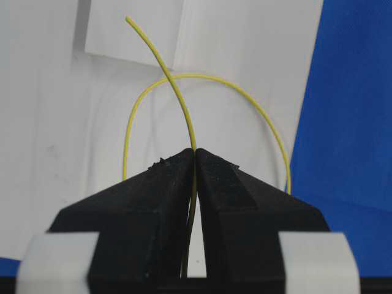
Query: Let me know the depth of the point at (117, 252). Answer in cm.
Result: Approximately 6.6 cm.
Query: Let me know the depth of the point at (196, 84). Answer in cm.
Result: Approximately 25.7 cm.
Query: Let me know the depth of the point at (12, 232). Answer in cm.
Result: Approximately 26.8 cm.
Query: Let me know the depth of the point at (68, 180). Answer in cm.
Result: Approximately 26.3 cm.
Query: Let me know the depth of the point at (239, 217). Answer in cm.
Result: Approximately 7.6 cm.
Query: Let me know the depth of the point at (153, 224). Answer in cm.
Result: Approximately 7.2 cm.
